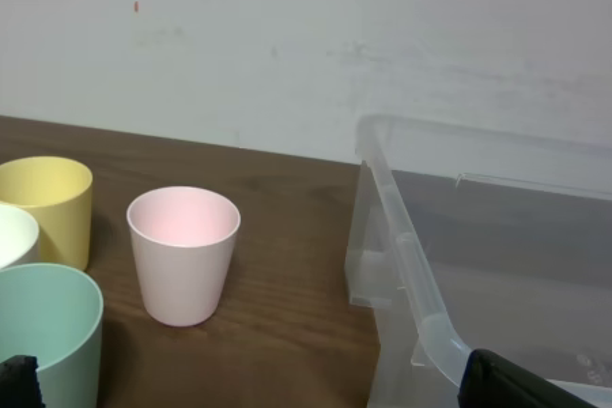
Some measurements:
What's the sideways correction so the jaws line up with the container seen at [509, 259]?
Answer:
25.5 centimetres to the right.
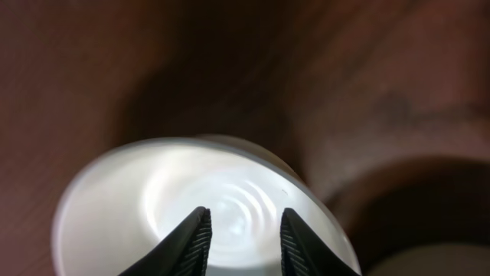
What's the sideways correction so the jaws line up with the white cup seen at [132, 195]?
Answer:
6.1 centimetres to the left.
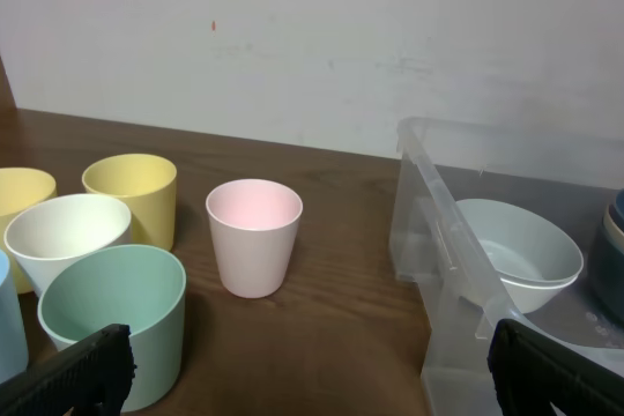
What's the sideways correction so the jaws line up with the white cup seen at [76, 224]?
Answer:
17.8 centimetres to the left.
